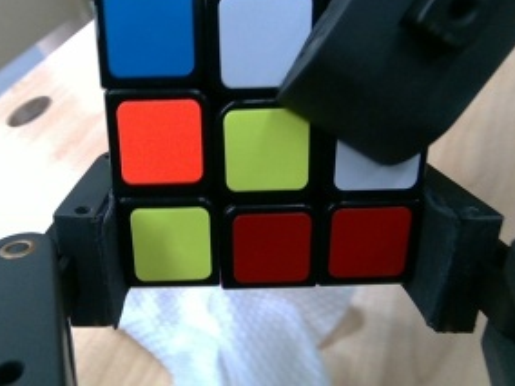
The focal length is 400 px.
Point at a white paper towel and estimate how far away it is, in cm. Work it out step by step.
Pixel: (236, 336)
Edge pixels: (133, 336), (325, 336)
Size in the image = 325 - 133 = 192 px
Real size ≈ 9.0 cm
Distance = focal length × real size / size in the image = 400 × 9.0 / 192 = 18.8 cm
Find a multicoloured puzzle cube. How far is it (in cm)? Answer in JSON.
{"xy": [260, 209], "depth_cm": 8.0}
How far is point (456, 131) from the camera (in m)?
0.22
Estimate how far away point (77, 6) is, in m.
1.78
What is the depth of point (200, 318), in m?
0.18
